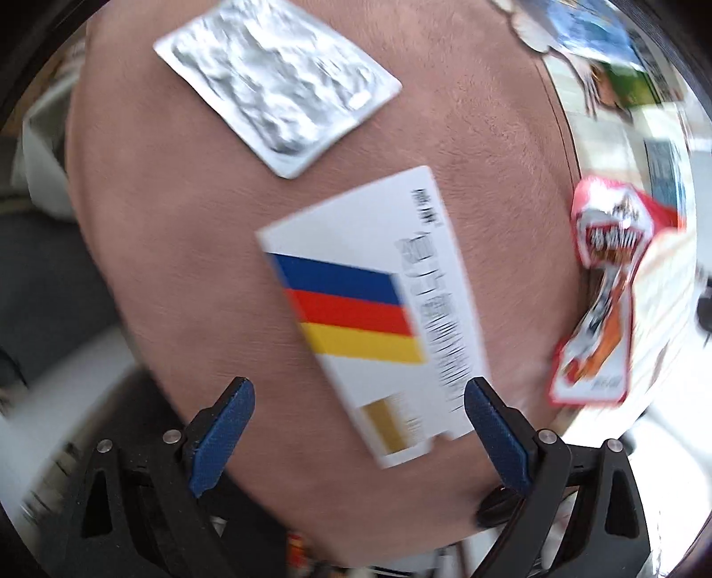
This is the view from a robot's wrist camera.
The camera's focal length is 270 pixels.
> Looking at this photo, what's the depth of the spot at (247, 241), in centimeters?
Maybe 11.8 cm.
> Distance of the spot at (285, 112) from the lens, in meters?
Depth: 0.099 m.
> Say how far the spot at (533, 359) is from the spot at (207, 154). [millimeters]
225 mm
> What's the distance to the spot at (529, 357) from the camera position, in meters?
The spot at (529, 357) sits about 0.152 m away.
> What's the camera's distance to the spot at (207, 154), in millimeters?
Roughly 102 mm from the viewpoint.
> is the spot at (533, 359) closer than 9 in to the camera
Yep
